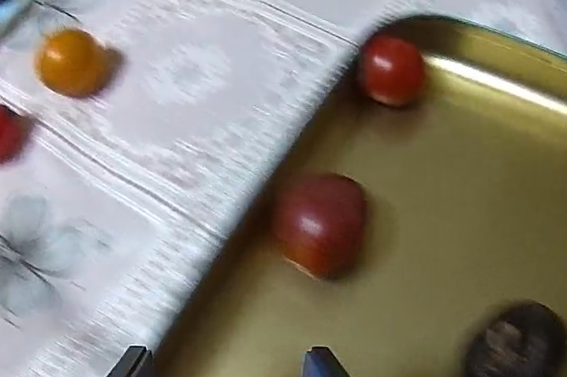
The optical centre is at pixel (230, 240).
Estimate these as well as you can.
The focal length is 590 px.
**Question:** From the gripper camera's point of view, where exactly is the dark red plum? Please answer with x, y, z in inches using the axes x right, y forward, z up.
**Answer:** (1.4, 9.0, 0.0)

